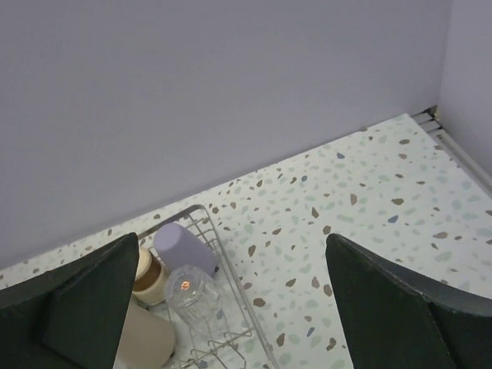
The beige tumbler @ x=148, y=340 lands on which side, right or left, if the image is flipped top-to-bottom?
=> left
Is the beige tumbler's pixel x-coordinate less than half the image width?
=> yes
